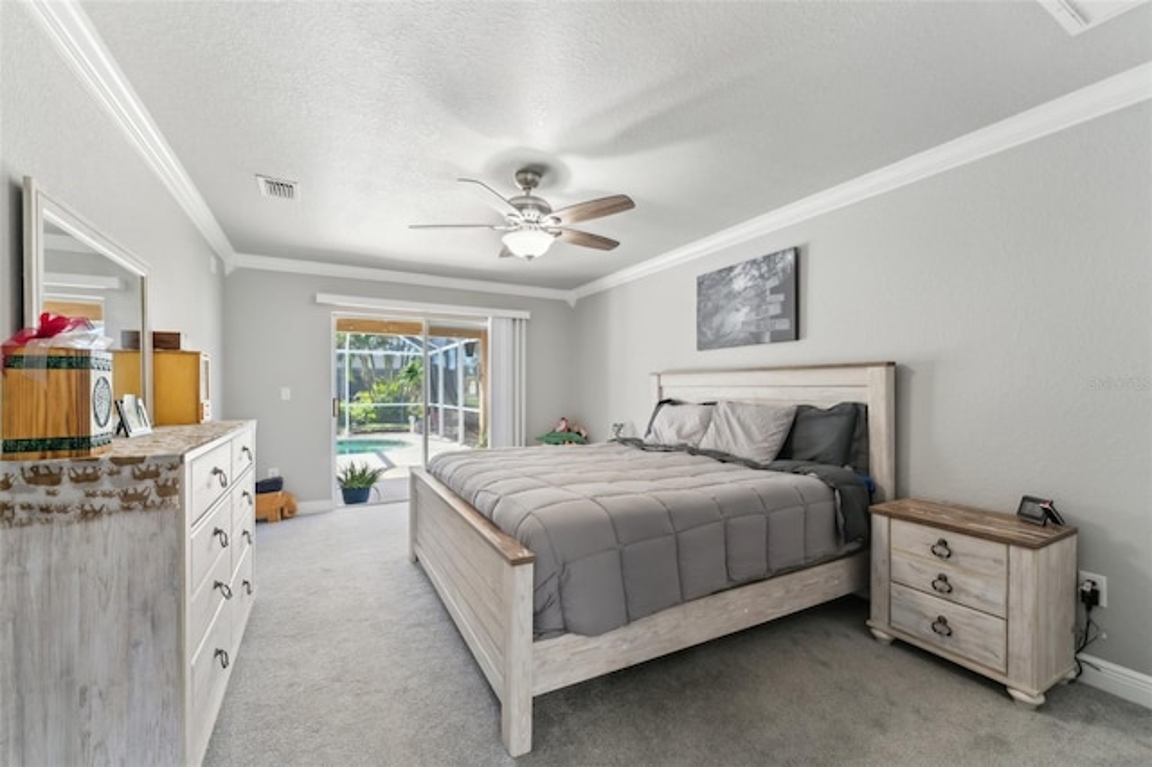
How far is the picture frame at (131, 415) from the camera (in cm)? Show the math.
Edge pixels: (133, 393), (133, 437)
Real size ≈ 16.8 cm
Size in the image = 437 - 393 = 44 px
Focal length ≈ 480 px
Distance = focal length × real size / size in the image = 480 × 16.8 / 44 = 183.3 cm
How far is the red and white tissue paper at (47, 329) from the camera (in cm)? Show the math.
Edge pixels: (5, 343), (90, 324)
Real size ≈ 22.9 cm
Size in the image = √((90 - 5)² + (343 - 324)²) = 87 px
Distance = focal length × real size / size in the image = 480 × 22.9 / 87 = 126.3 cm
